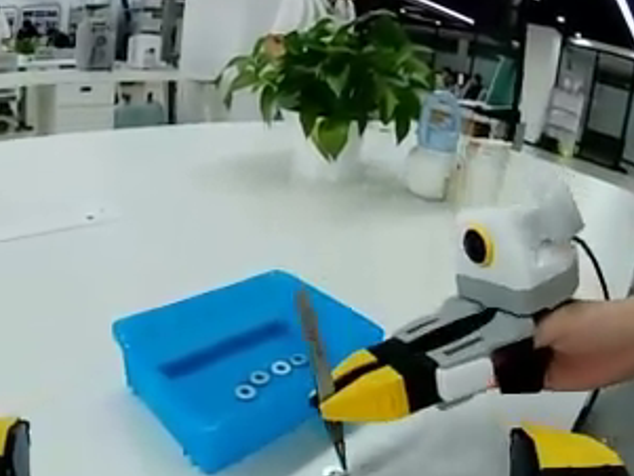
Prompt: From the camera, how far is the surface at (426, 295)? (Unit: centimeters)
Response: 49.7 cm

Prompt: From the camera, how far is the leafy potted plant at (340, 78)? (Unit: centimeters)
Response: 67.8 cm

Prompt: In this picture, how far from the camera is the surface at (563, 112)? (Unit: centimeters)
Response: 495.1 cm

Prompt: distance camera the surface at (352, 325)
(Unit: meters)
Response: 0.345 m

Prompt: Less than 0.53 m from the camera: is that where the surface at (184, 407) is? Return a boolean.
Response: True

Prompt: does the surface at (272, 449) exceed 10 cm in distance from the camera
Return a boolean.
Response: True

